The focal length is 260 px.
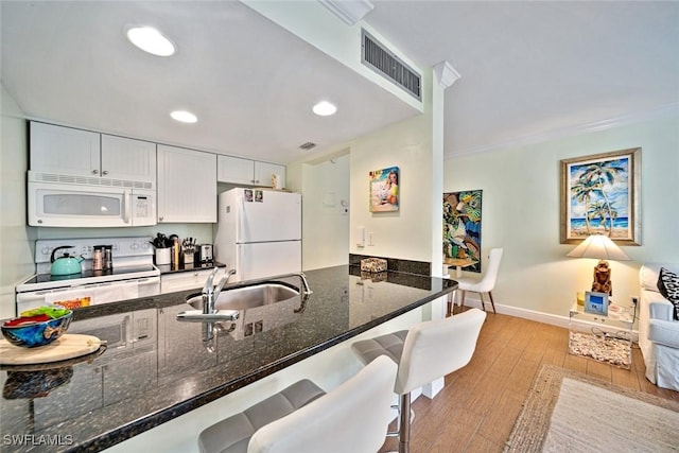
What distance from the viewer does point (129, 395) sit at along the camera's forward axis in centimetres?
54

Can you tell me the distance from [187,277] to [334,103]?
7.19 ft

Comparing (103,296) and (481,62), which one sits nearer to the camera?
(481,62)

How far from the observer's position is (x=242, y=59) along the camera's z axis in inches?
51.5

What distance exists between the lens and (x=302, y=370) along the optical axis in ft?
4.08

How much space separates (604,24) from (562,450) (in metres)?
2.38

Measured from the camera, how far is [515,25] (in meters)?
1.43

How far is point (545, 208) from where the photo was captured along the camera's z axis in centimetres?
313

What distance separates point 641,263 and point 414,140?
2.73 meters

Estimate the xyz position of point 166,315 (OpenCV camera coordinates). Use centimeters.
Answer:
(-69, 35, 102)

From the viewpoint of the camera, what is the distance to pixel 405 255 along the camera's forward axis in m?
1.98

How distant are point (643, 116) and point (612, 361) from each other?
235 cm

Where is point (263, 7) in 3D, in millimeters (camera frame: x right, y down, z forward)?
(-307, -885, 1041)

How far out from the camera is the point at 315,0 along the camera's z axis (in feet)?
3.96

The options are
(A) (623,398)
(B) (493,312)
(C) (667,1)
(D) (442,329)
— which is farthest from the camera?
(B) (493,312)

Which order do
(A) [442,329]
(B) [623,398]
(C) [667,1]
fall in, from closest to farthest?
(A) [442,329]
(C) [667,1]
(B) [623,398]

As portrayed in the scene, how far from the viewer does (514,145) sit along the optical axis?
3359mm

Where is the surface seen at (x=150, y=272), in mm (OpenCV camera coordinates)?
(-1714, 413, 2326)

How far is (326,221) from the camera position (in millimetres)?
3408

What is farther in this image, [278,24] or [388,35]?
[388,35]

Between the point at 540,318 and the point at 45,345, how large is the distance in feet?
13.8

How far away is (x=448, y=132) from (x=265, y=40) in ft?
8.40
